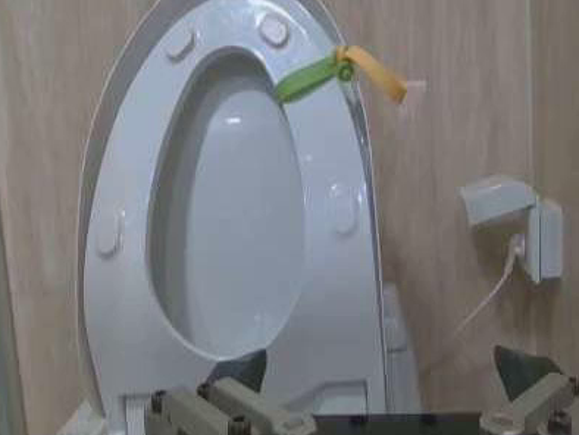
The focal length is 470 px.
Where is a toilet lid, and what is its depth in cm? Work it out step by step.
Position in the image: (228, 232)
Opposite edges: (81, 193), (369, 181)
Size in pixels = sqrt((369 - 81)^2 + (193 - 181)^2) = 288 px
Real size ≈ 36.8 cm
Distance from the camera = focal length * real size / size in pixels = 470 * 36.8 / 288 = 60.1 cm
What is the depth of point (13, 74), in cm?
93.1
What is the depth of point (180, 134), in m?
0.630
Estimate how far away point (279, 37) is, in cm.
61.6
